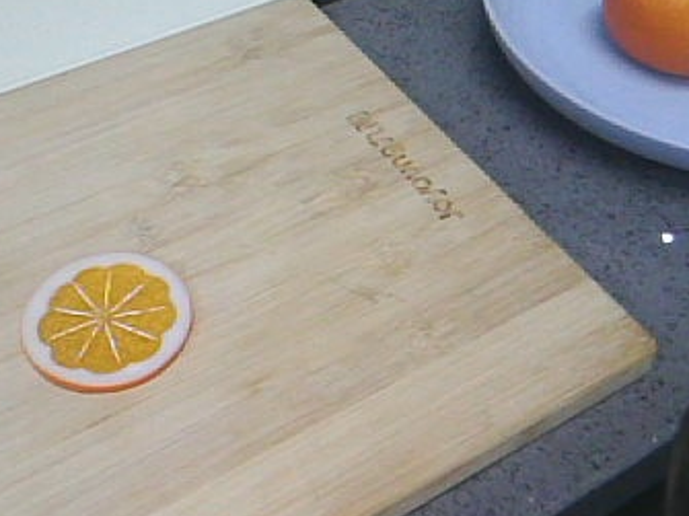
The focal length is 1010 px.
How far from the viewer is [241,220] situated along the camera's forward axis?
1.245 ft

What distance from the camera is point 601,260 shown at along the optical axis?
15.29 inches

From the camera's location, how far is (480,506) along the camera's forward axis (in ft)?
1.042

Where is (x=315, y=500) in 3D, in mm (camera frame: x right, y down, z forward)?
(-9, 74, 307)

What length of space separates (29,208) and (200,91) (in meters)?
0.090

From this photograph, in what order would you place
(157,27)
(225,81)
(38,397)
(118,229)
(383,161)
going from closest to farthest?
(38,397)
(118,229)
(383,161)
(225,81)
(157,27)

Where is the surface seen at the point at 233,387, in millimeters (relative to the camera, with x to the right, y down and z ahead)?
(-37, 43, 331)

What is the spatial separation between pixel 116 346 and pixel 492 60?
230mm

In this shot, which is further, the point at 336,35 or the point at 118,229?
the point at 336,35

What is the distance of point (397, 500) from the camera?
1.014 feet

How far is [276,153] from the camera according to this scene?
0.403 meters

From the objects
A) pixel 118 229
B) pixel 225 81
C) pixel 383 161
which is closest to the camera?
pixel 118 229

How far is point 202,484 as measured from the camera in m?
0.309

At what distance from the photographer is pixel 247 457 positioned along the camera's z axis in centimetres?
31.5

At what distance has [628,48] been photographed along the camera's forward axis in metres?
0.450

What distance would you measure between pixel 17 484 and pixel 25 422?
22 mm

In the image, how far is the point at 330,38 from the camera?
449mm

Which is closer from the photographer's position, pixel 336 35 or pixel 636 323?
pixel 636 323

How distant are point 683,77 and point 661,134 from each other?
4.4cm

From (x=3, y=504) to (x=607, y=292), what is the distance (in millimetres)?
223

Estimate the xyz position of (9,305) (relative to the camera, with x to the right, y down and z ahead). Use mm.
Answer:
(-117, 17, 351)

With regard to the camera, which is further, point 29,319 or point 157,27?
point 157,27

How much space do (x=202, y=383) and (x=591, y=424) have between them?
0.131 m
